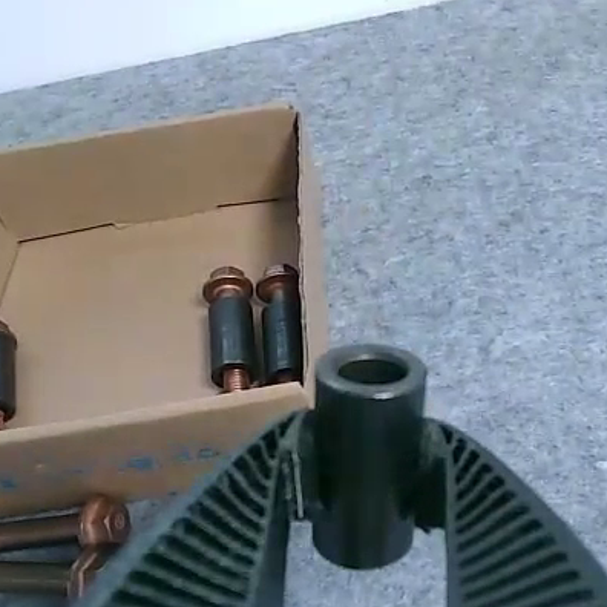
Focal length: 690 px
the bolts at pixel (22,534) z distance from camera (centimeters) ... 23.8
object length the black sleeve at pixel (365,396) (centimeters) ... 3.7
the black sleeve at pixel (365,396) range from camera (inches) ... 3.9
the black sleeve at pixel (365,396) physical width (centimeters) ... 1.6
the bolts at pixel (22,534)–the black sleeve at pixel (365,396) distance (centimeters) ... 19.7
